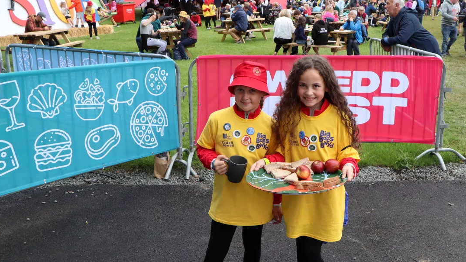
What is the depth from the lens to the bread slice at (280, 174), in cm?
244.5
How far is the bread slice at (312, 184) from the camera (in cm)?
233.0
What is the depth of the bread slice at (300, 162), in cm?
257.8
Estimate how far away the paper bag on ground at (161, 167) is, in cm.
534.0
